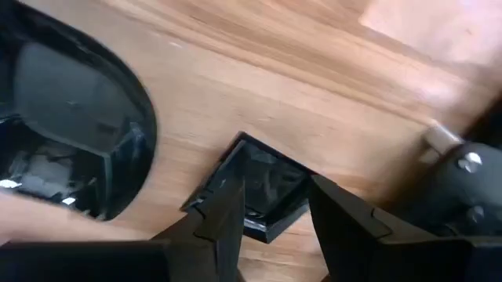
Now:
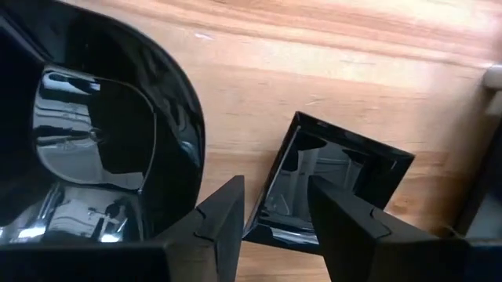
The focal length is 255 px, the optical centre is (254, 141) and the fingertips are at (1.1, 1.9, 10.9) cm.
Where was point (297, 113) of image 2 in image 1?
[242, 132]
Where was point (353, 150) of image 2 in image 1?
[287, 167]
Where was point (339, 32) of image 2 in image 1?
[303, 68]
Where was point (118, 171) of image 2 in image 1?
[86, 139]
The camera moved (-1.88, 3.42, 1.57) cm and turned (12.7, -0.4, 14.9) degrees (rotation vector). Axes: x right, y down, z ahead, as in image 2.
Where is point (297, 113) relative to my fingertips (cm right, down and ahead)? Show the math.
In image 1: (242, 132)
Lens distortion: small
With the camera's turn undone = (242, 132) rotated by (-12.7, 0.4, -14.9) degrees = (249, 192)
Disparity in y = 192 - 113 = 79 px
Pixels from centre = 192 - 141 = 51 px
Depth = (focal length · move down - pixels from centre · move ahead) / disparity = (255 · 3.42 - 51 · 1.57) / 79 = (872.1 - 80.07) / 79 = 792.03 / 79 = 10.0 cm
Right of the camera = (x - centre x) · depth / focal length = (297 - 254) · 10.0 / 255 = 1.7 cm
Down from the camera = (y - centre y) · depth / focal length = (113 - 141) · 10.0 / 255 = -1.1 cm
From the fingertips = (right, down, depth) - fingertips = (1.7, -1.1, 10.0) - (1.1, 1.9, 10.9) = (0.6, -3.0, -0.9) cm
Is that point where the fingertips would close? no
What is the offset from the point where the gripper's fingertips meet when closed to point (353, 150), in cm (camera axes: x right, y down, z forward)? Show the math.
In image 1: (287, 167)
Lens distortion: small
With the camera's turn undone = (287, 167) rotated by (-12.7, 0.4, -14.9) degrees = (304, 216)
Disparity in y = 216 - 150 = 66 px
Pixels from centre = 216 - 141 = 75 px
Depth = (focal length · move down - pixels from centre · move ahead) / disparity = (255 · 3.42 - 75 · 1.57) / 66 = (872.1 - 117.75) / 66 = 754.35 / 66 = 11.4 cm
Right of the camera = (x - centre x) · depth / focal length = (353 - 254) · 11.4 / 255 = 4.4 cm
Down from the camera = (y - centre y) · depth / focal length = (150 - 141) · 11.4 / 255 = 0.4 cm
From the fingertips = (right, down, depth) - fingertips = (4.4, 0.4, 11.4) - (1.1, 1.9, 10.9) = (3.3, -1.5, 0.5) cm
Is that point where the fingertips would close? maybe
